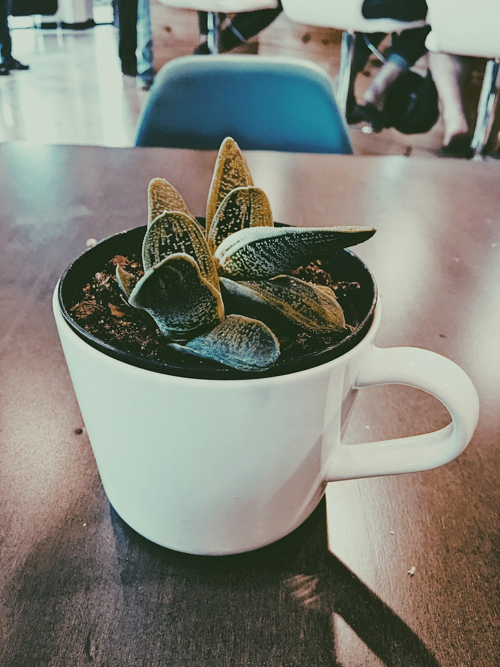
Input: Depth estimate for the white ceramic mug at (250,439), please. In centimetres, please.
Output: 22.5 cm from the camera.
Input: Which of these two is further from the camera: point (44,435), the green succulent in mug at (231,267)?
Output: My answer is point (44,435).
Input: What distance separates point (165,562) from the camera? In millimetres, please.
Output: It's about 264 mm away.
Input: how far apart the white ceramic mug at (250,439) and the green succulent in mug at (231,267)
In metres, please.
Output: The distance is about 0.050 m.
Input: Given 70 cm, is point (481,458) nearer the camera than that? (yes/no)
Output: yes
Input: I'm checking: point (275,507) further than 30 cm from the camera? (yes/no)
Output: no
